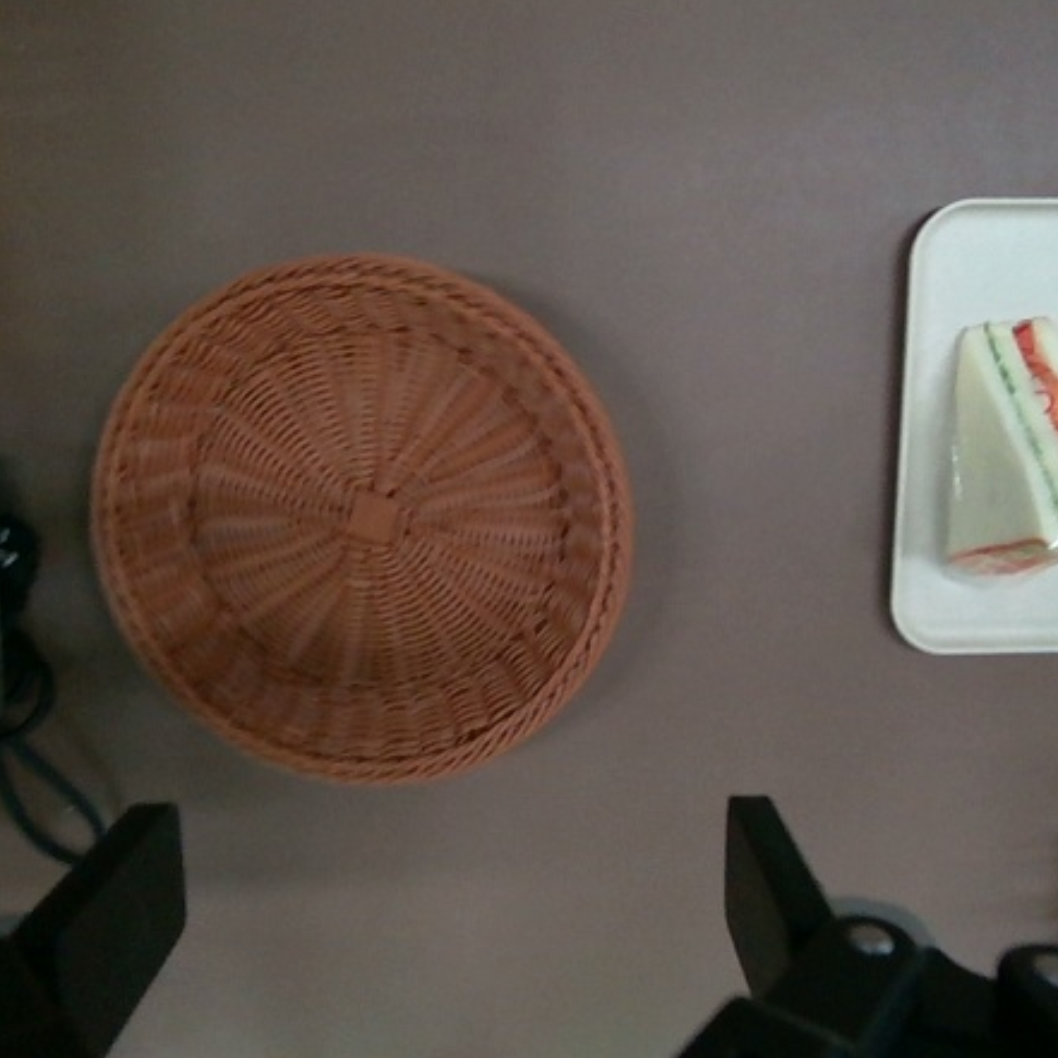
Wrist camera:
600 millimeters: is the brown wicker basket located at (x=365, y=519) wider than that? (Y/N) N
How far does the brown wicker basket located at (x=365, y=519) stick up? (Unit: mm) Its top is 58 millimeters up.
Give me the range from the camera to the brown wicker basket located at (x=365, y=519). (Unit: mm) The brown wicker basket located at (x=365, y=519) sits about 542 millimeters away.
